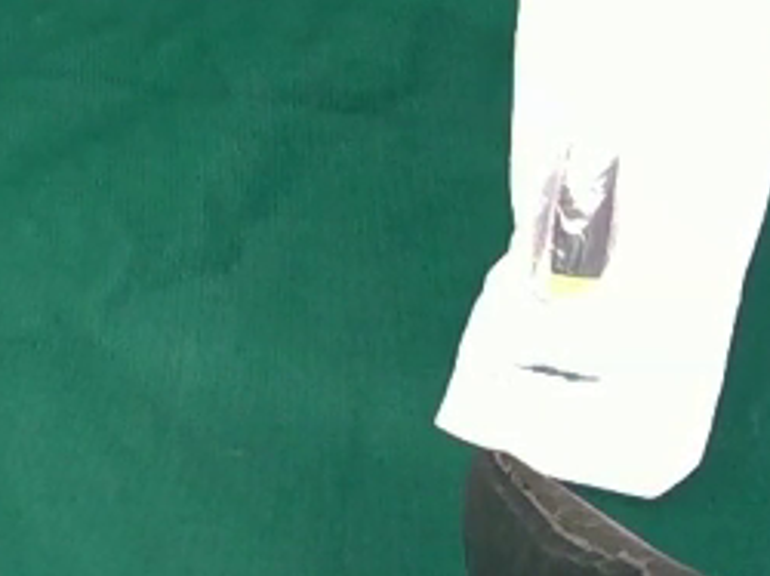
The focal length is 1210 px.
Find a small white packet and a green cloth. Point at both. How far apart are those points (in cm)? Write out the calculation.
Small white packet: at (660, 53), depth ≈ 22.4 cm
Green cloth: at (84, 186), depth ≈ 28.4 cm
Difference across the image ≈ 11.5 cm
Depth difference = 28.4 - 22.4 = 6.0 cm
Distance = √(difference across the image² + depth difference²) = √(11.5² + 6.0²) = 13.0 cm
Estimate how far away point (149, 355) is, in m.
0.28
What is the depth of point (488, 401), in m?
0.25
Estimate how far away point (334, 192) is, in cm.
26.1
